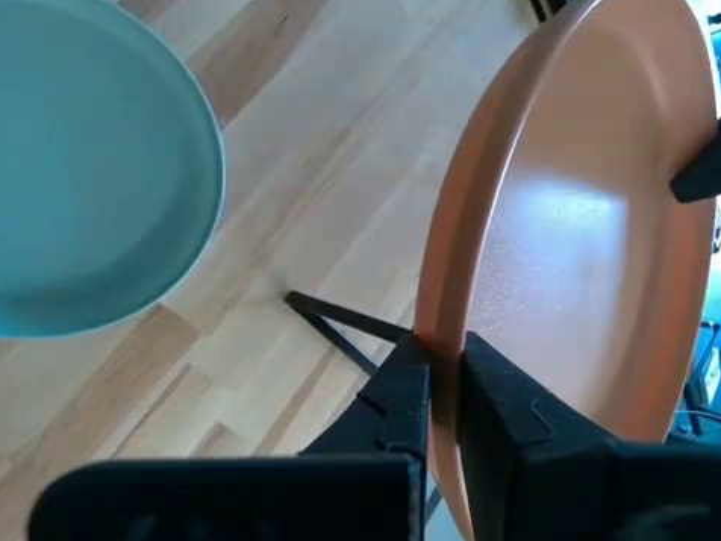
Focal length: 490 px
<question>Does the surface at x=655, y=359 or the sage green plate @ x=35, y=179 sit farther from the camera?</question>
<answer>the sage green plate @ x=35, y=179</answer>
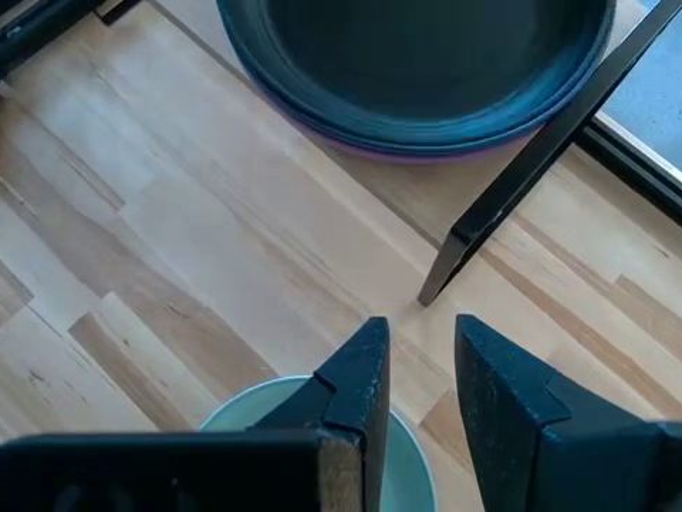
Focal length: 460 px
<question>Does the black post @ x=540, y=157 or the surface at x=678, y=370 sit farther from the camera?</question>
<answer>the surface at x=678, y=370</answer>
